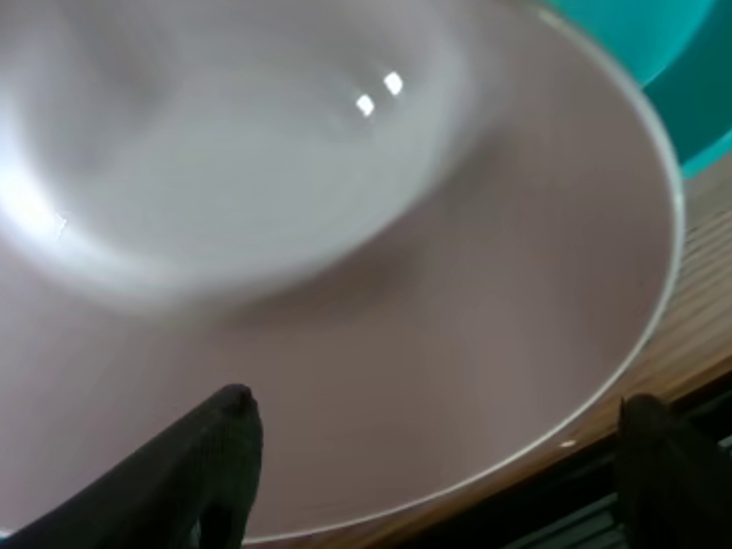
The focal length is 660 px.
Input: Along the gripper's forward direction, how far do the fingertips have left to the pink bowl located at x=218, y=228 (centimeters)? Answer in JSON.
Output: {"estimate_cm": 3.8}
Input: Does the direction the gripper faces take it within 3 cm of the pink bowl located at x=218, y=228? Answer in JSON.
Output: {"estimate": false}
